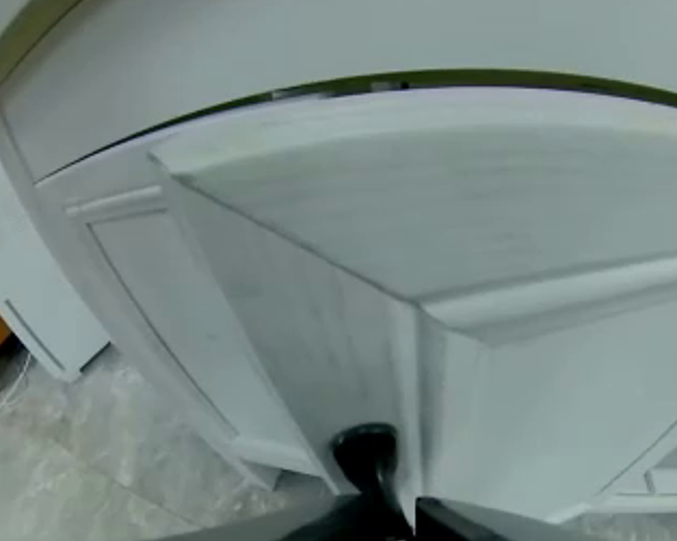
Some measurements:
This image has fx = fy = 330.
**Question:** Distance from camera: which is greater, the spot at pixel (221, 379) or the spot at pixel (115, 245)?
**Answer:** The spot at pixel (221, 379)

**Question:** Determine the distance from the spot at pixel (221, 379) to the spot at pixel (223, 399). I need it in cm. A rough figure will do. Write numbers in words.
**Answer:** Five centimetres

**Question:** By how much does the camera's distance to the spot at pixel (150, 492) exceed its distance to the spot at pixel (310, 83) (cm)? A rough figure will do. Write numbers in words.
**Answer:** Fifty-one centimetres

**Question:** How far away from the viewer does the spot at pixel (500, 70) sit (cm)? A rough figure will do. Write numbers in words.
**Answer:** Eleven centimetres

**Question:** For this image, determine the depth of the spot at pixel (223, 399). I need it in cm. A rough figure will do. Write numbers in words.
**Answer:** Thirty-eight centimetres

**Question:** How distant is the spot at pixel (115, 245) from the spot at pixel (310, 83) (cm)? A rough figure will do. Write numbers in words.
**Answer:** Twenty-two centimetres

